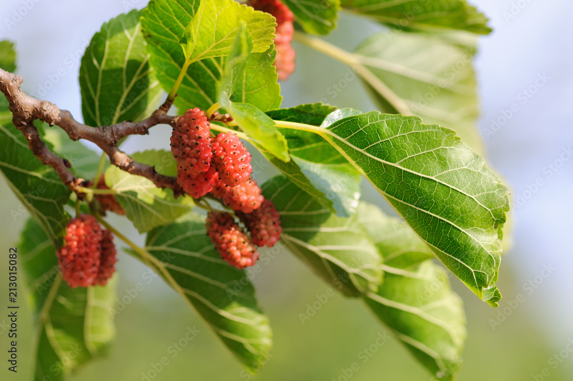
need distance the green leaf located at (433, 190) to the point at (351, 234)
[cm] -> Roughly 5.7cm
Let me know the depth of the unripe mulberry located at (81, 251). [cm] -> Roughly 17.2cm
I want to know how far the cluster of mulberries located at (224, 186) is from the camera. [cm] -> Roughly 15.3cm
distance camera the green leaf located at (433, 190)
[cm] -> Roughly 14.2cm
Which sits further from the lens, the point at (351, 234) or the point at (435, 18)? -> The point at (435, 18)
what is distance of the point at (181, 267) to the camera
[cm] -> Roughly 19.8cm
camera to the point at (448, 227) distance pls
[cm] -> Roughly 14.1cm
